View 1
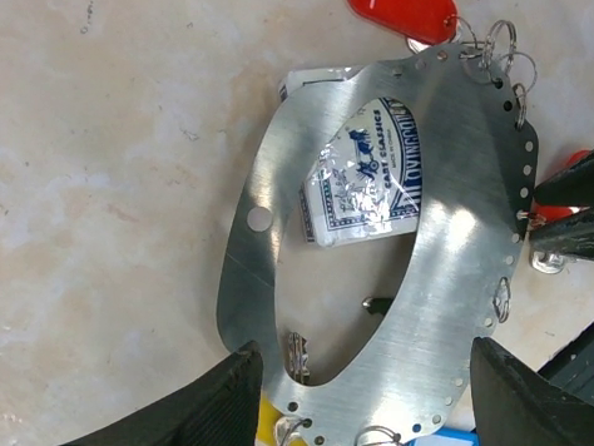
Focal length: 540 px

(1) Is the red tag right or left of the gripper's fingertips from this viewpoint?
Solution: Right
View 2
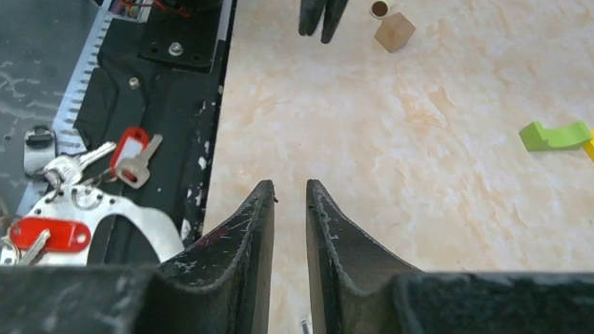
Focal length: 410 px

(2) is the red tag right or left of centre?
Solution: Left
